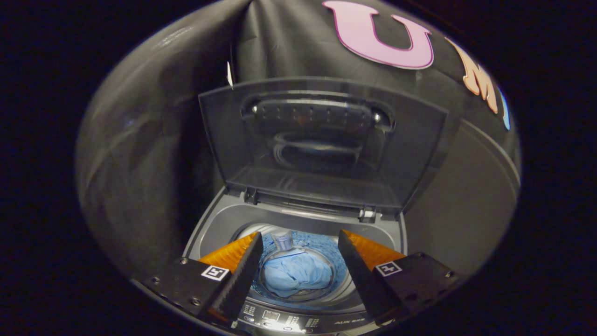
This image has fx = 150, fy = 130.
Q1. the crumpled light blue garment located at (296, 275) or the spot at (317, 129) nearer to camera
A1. The spot at (317, 129).

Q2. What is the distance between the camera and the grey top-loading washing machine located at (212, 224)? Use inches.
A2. About 9.2 inches.

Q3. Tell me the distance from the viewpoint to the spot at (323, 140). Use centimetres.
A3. About 18.5 centimetres.

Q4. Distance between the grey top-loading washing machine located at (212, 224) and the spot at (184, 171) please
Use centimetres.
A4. About 13.6 centimetres.

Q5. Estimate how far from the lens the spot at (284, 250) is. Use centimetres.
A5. About 26.9 centimetres.

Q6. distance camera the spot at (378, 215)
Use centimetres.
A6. About 24.4 centimetres.

